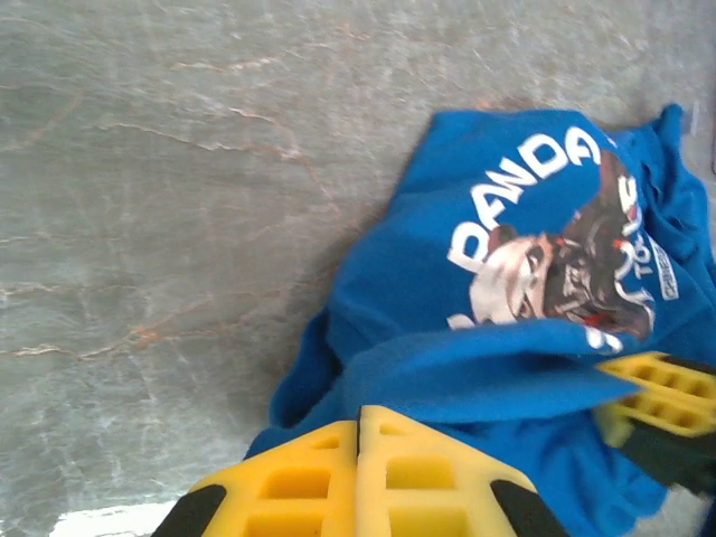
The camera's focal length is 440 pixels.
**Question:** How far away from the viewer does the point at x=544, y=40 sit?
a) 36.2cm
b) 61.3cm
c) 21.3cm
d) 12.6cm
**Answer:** a

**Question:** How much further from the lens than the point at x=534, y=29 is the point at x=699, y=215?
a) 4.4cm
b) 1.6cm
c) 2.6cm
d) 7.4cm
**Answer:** d

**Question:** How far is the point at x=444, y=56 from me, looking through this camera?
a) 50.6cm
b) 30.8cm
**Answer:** b

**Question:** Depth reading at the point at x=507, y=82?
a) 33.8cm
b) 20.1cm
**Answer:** a

